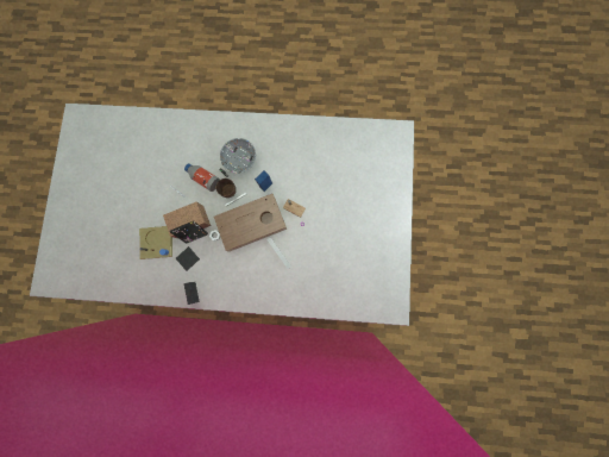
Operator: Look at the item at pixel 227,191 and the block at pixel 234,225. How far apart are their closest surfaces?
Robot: 5 cm.
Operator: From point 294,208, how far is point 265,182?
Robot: 13 cm.
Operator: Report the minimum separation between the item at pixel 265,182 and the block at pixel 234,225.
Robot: 3 cm.
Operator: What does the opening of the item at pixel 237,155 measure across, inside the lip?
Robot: 12 cm.
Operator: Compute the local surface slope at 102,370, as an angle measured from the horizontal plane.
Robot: 90°.
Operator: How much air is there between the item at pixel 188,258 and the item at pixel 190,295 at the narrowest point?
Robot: 4 cm.
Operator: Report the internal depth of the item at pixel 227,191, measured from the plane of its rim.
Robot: 5 cm.
